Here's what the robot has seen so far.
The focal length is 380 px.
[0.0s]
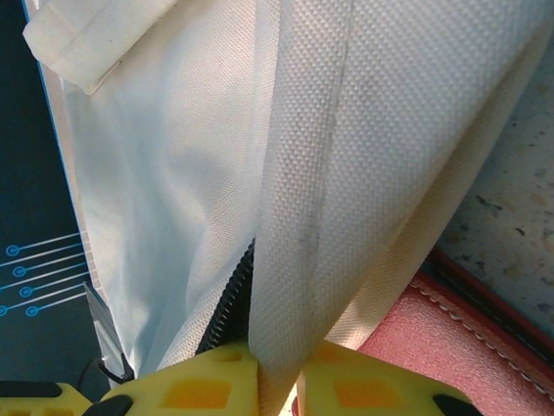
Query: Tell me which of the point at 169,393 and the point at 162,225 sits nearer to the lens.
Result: The point at 169,393.
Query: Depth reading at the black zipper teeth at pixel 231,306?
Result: 84 mm.
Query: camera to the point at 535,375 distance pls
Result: 81 mm.
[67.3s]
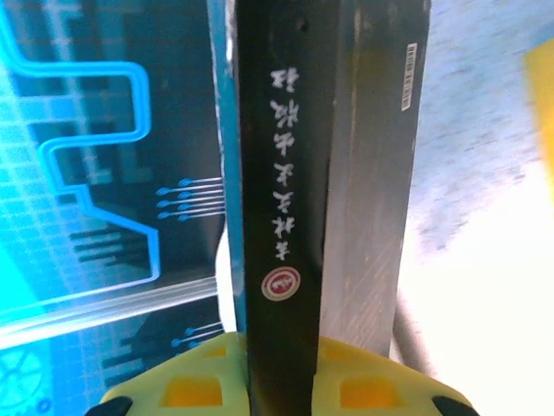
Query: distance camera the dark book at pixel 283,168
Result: 57 mm.
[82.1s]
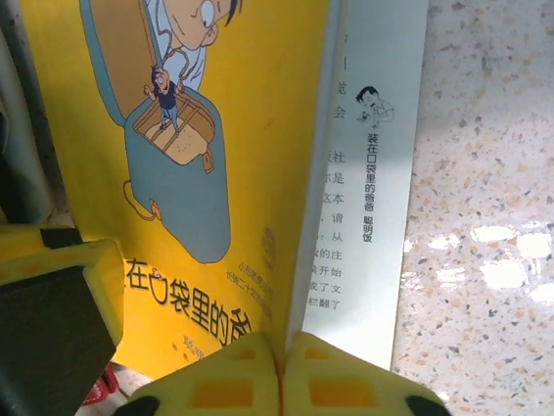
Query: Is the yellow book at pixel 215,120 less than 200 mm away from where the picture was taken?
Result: Yep.
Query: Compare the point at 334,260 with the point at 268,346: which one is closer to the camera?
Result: The point at 268,346.
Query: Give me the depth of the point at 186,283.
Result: 147 mm.
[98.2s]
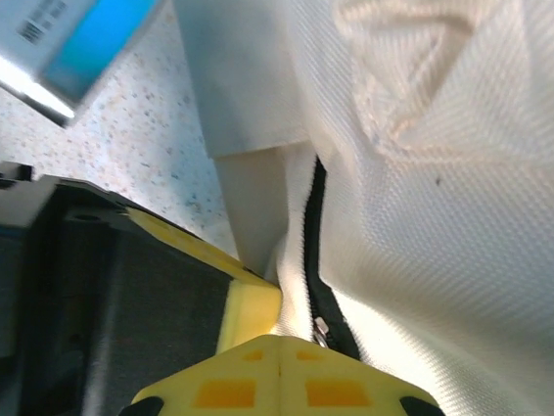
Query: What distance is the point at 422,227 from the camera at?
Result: 104 mm.
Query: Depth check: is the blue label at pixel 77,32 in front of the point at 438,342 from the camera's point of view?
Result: Yep.
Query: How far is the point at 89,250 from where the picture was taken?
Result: 97 mm.
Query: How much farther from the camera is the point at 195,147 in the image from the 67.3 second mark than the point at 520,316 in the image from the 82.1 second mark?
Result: 478 mm.
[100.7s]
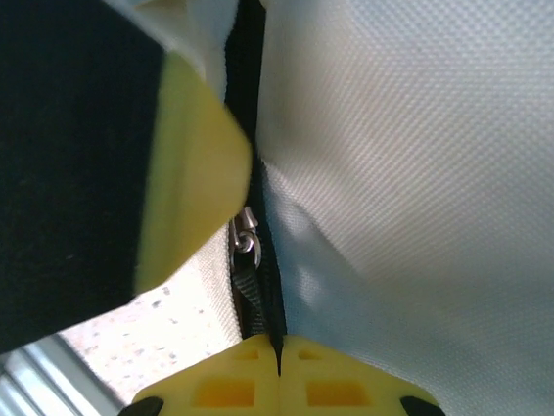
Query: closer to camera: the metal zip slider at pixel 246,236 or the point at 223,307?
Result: The metal zip slider at pixel 246,236.
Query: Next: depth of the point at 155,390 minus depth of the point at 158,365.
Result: -124 mm.
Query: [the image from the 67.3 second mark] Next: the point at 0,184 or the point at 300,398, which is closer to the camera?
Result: The point at 300,398.
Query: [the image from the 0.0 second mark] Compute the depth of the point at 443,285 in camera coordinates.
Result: 97 mm.
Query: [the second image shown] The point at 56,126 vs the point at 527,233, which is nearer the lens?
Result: The point at 527,233.
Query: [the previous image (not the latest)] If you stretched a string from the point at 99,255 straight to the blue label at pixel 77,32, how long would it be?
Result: 53 mm.
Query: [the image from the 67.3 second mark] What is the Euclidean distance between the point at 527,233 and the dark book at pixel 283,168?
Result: 200 mm.
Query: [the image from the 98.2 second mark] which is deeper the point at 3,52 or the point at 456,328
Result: The point at 456,328.
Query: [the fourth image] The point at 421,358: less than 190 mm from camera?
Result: Yep.
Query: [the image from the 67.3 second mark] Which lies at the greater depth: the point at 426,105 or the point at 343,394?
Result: The point at 426,105.
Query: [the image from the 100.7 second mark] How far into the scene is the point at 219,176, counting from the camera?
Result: 64 mm.
